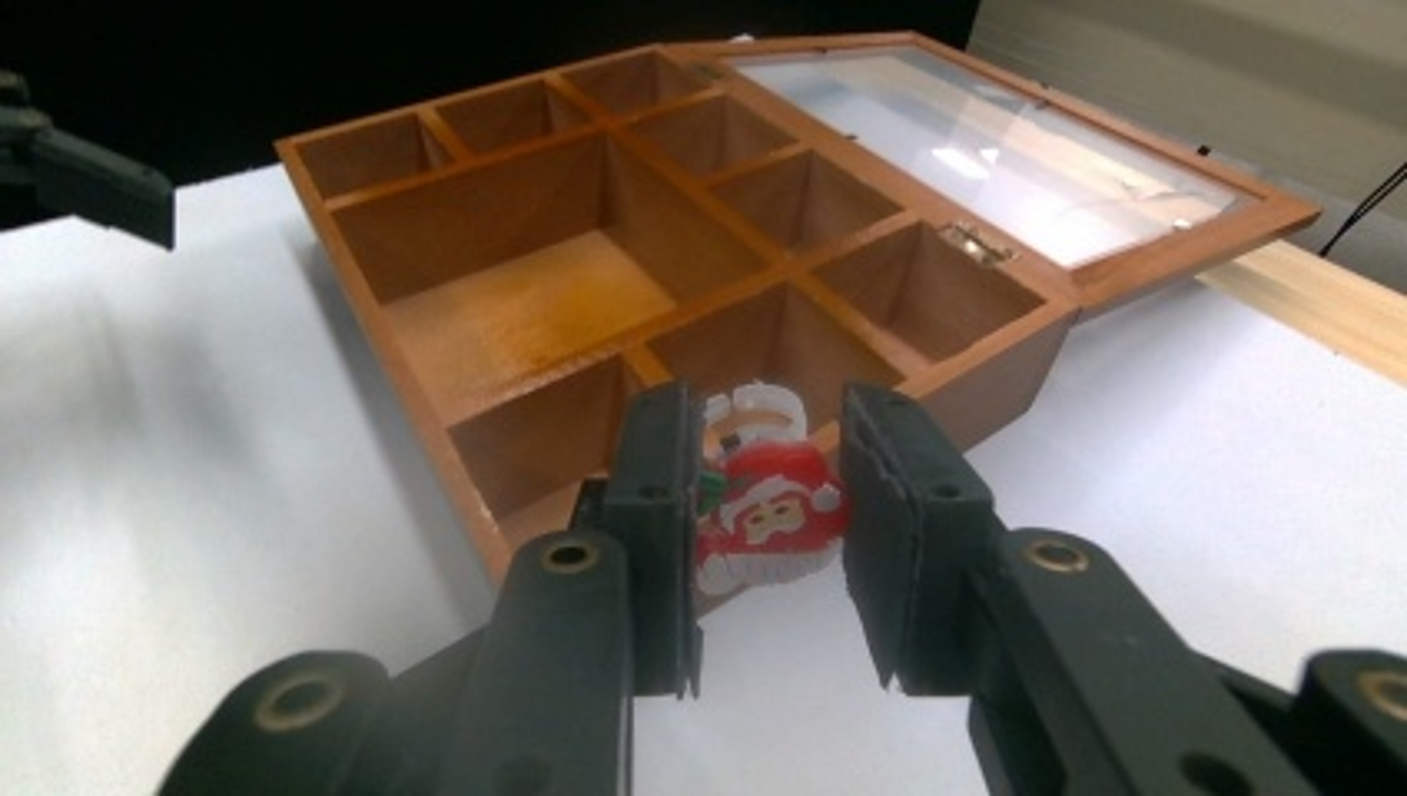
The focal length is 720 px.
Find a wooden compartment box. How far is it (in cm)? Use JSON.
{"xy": [608, 223], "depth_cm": 34.0}
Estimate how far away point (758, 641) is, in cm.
20.4
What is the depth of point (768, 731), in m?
0.187
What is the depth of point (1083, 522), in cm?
23.0
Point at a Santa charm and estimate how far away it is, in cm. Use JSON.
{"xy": [774, 512], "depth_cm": 9.1}
